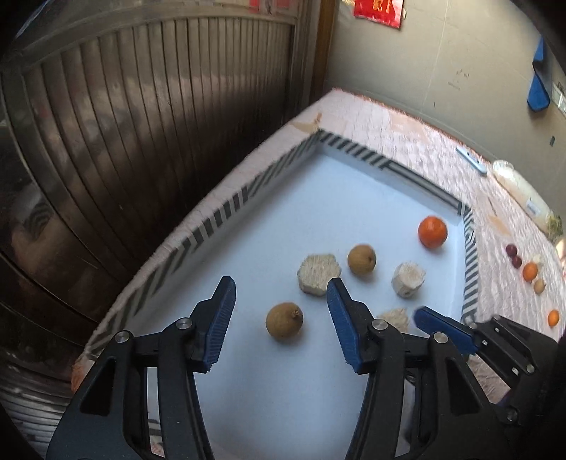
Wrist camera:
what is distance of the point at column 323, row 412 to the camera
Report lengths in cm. 10.6 centimeters or so.
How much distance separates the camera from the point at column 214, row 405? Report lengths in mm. Looks like 105 millimeters.
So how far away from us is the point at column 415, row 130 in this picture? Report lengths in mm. That's 403 millimeters.
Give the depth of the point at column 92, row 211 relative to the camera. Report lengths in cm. 17.8 centimeters from the camera.
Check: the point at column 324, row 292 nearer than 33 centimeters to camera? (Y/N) Y
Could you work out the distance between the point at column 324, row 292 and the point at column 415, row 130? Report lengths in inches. 18.8 inches
